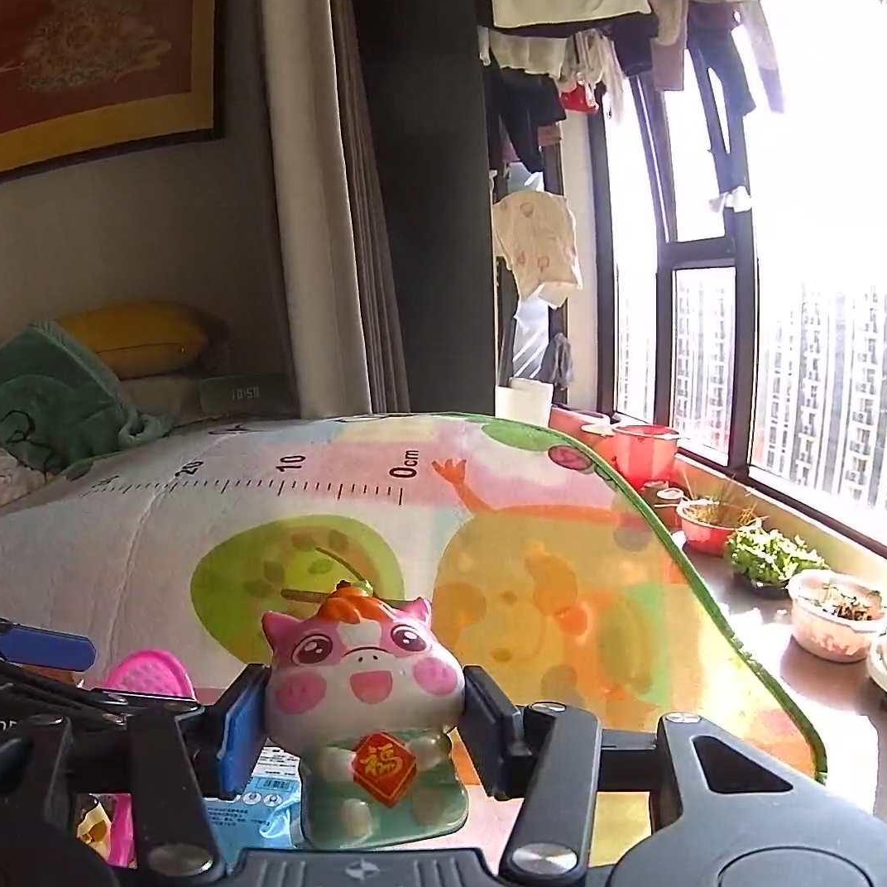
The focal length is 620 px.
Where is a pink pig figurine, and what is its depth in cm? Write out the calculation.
Location: (364, 692)
Opposite edges: (265, 719), (460, 711)
Apparent size = √((460 − 265)² + (719 − 711)²) = 195 px
Physical size ≈ 3.8 cm
Distance from the camera = focal length × physical size / apparent size = 620 × 3.8 / 195 = 12.1 cm
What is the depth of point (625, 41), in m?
1.30
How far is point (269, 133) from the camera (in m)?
0.69
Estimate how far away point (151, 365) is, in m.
1.04
